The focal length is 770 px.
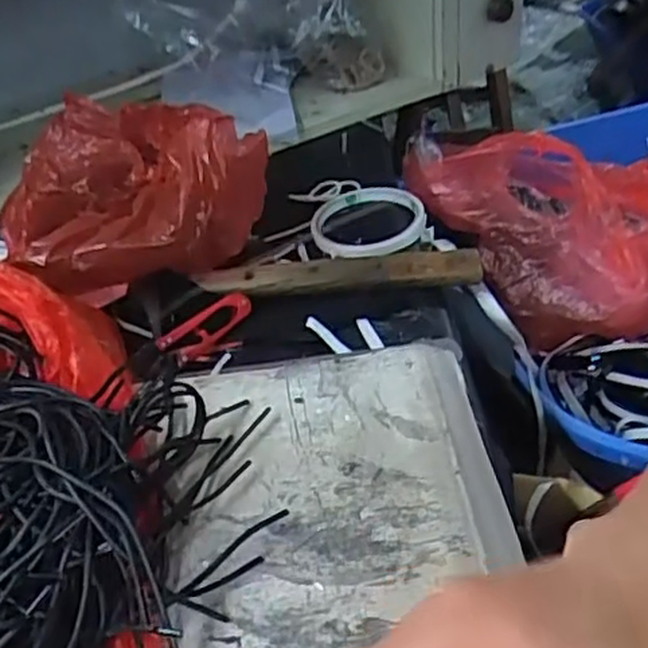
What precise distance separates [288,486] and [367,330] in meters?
0.150

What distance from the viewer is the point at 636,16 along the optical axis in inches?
79.94

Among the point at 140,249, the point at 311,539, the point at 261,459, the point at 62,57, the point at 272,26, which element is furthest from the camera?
the point at 62,57

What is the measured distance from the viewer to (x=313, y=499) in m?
0.363

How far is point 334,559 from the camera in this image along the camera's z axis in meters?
0.334

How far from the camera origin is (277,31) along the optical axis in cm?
73.1

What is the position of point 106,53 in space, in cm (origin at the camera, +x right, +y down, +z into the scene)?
(-22.6, -28.3, 80.7)

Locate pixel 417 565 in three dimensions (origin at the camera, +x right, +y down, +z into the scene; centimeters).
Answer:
(4.0, 10.4, 32.9)

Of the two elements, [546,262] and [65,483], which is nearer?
[65,483]

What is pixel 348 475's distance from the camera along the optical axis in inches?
14.54

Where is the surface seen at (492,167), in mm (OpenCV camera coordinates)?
(160, -148, 723)

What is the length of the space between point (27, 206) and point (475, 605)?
50.7 centimetres

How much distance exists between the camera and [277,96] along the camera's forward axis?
729 mm

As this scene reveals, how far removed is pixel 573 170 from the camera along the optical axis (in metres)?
0.810

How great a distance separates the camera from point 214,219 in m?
0.492

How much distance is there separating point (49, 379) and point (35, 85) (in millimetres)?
565

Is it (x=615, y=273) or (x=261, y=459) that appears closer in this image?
(x=261, y=459)

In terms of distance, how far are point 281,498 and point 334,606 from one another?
0.211ft

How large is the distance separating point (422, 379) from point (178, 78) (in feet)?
1.678

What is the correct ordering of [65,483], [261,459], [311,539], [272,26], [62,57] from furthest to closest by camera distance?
1. [62,57]
2. [272,26]
3. [261,459]
4. [311,539]
5. [65,483]

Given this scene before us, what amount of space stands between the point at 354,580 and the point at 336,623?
2.0cm

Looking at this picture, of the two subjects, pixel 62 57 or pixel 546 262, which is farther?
pixel 62 57

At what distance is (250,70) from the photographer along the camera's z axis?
723 millimetres
